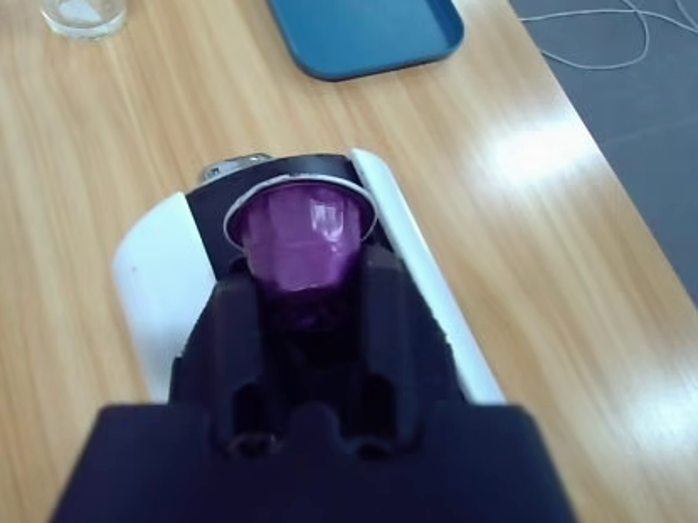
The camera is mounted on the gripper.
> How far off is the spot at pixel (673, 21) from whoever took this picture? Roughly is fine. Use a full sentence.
The distance from the camera to the spot at pixel (673, 21) comes out to 195 cm.
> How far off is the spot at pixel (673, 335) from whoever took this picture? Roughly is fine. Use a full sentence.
The distance from the camera to the spot at pixel (673, 335) comes out to 43 cm.
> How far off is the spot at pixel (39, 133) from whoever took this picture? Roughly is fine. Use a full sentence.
The distance from the camera to the spot at pixel (39, 133) comes out to 36 cm.
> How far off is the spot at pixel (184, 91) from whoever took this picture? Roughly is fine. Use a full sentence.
The distance from the camera to the spot at pixel (184, 91) comes out to 41 cm.
